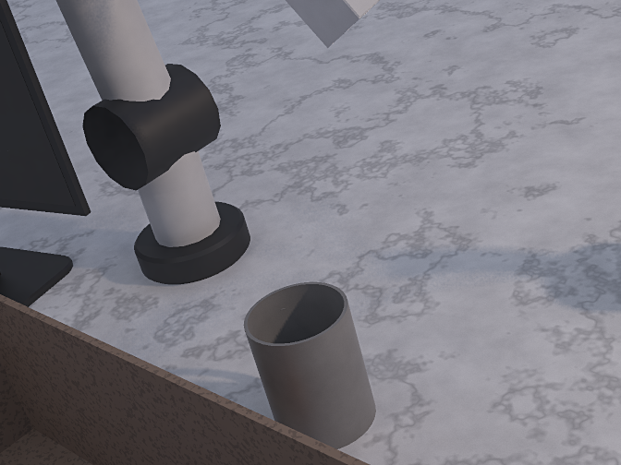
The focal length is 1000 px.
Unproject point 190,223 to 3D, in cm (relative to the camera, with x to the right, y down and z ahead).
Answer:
(-13.2, -1.0, 111.3)

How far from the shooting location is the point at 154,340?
103.7cm

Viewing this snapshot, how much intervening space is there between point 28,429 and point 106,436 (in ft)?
0.530

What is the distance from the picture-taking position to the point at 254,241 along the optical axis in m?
1.168

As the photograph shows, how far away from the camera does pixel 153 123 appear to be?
103.7 cm

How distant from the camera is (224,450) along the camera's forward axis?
673 mm

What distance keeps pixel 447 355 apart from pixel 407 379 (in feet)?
0.147

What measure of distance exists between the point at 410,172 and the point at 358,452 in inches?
19.00

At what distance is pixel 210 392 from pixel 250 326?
177mm

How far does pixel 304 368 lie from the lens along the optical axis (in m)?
0.788

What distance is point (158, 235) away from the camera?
3.713 feet

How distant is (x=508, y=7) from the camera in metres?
1.645

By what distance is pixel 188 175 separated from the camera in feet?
3.588

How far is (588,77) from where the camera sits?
4.400 ft

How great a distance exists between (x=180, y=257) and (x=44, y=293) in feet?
0.619

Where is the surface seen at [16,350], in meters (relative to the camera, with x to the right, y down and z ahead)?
(-0.251, 0.101, 0.864)

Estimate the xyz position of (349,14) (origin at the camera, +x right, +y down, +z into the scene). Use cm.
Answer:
(3.1, -17.1, 78.5)
